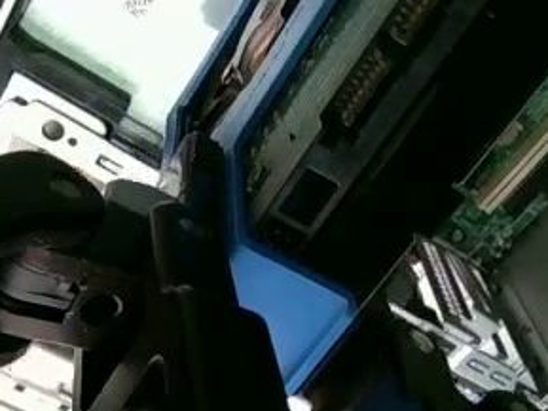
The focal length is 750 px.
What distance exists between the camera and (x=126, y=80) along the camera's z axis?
0.310 metres

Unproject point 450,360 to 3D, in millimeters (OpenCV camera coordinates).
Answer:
(84, 75, 362)

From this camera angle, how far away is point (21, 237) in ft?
0.313

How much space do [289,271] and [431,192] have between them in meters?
0.028

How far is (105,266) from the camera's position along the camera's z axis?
0.347 ft

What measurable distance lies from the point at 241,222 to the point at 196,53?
0.613 feet

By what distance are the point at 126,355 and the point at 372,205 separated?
0.050 m

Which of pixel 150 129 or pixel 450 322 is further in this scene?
pixel 450 322

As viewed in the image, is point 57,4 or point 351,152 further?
point 57,4

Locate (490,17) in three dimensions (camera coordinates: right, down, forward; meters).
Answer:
(0.033, -0.029, 0.121)

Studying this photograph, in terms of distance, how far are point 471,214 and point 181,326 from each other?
0.438m

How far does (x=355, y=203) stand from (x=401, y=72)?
0.075 feet

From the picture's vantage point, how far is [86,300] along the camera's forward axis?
0.351ft

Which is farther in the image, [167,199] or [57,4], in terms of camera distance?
[57,4]

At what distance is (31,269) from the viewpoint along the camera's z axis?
0.336 ft

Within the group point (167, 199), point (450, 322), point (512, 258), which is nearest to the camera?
point (167, 199)

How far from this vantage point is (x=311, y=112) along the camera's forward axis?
0.137 m

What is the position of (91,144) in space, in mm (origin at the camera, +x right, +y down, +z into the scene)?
(-75, -25, 307)

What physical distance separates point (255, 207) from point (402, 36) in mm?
39

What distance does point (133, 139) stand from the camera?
1.055ft

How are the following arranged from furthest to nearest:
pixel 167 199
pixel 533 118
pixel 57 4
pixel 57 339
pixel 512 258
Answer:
pixel 512 258 > pixel 533 118 > pixel 57 4 > pixel 167 199 > pixel 57 339

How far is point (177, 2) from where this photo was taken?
0.297m

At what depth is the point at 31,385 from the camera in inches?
22.96
